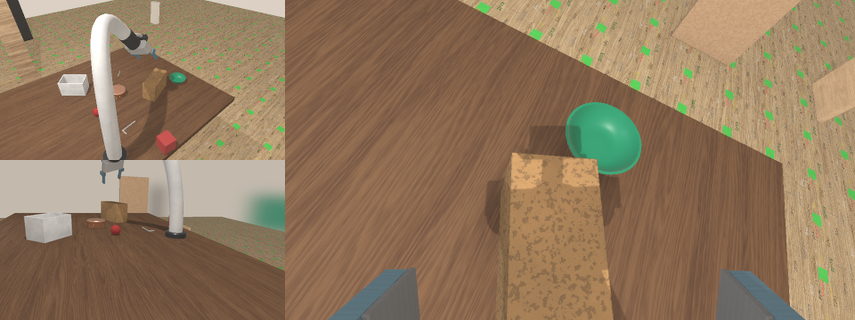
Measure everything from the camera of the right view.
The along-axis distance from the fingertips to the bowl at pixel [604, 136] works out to 29.5 centimeters.
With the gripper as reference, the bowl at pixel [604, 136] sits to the right.
